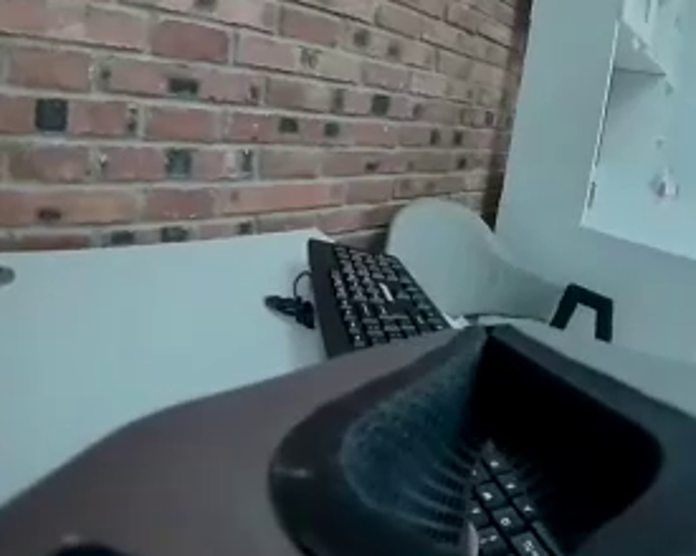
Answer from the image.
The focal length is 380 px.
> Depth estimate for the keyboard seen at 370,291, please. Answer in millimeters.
Its depth is about 442 mm.
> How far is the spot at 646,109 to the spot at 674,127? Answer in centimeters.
It comes to 48.6 cm.
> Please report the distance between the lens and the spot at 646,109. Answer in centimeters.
That's 108.3 cm.
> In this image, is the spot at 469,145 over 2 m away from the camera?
No
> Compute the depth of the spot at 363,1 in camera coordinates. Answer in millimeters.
Roughly 580 mm.
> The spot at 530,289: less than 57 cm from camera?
No
